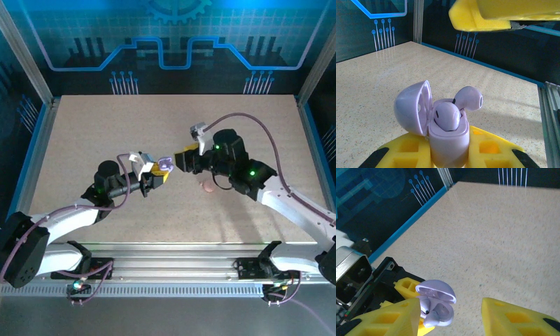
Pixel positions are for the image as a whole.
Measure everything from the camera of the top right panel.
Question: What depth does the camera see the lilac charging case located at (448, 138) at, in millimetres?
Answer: 58 millimetres

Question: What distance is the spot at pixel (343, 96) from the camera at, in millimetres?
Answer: 366 millimetres

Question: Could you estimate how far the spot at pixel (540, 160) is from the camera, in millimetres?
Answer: 296 millimetres

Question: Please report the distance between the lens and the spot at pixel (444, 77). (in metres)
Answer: 0.52 metres

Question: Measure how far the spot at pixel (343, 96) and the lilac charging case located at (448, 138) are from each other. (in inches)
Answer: 16 inches

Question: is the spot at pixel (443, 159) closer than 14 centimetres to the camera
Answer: yes

